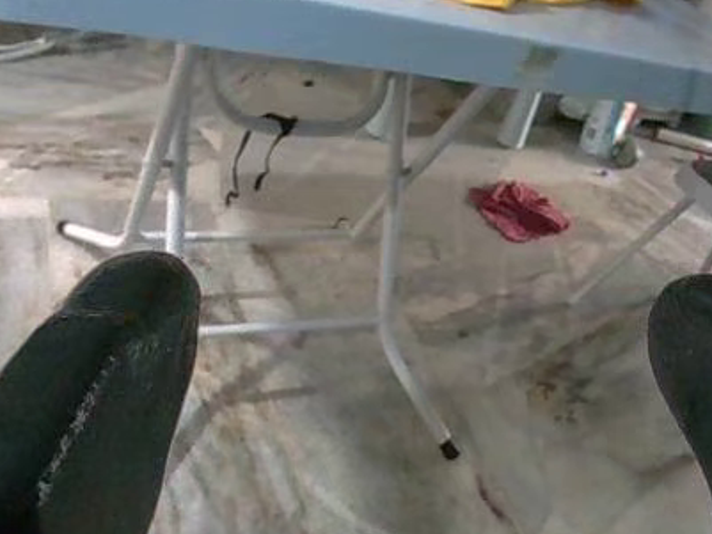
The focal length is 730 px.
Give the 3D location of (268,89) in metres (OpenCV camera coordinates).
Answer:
(-0.126, -0.260, 1.054)

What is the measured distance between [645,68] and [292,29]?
0.299 meters

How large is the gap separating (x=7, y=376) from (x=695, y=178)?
1.427 meters

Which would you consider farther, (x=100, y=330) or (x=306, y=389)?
(x=306, y=389)

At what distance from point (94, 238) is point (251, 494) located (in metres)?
0.554

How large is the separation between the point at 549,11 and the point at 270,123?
0.486 meters

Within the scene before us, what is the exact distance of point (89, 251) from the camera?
4.316 ft

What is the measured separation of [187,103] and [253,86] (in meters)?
0.226

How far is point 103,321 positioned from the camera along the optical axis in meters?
0.076

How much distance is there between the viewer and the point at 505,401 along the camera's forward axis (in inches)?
51.01

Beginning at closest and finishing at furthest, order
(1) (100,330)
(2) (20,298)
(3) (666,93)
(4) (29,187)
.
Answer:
(1) (100,330) → (3) (666,93) → (2) (20,298) → (4) (29,187)

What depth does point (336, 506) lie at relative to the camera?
1043 millimetres

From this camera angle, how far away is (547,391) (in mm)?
1347

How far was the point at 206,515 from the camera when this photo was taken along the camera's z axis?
0.981 m

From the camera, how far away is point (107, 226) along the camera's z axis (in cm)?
137.8

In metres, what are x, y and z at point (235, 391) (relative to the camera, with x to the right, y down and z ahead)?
(-0.191, 0.197, 1.156)

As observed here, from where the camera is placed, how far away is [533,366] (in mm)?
1389

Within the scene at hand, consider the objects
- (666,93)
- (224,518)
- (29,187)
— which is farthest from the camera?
(29,187)

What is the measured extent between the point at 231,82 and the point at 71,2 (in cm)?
60.1

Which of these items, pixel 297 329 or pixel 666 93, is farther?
pixel 297 329

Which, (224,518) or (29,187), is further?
(29,187)

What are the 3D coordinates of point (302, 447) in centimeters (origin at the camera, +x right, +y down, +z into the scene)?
(-8.0, 27.6, 110.4)

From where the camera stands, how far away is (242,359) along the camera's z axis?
121.3cm
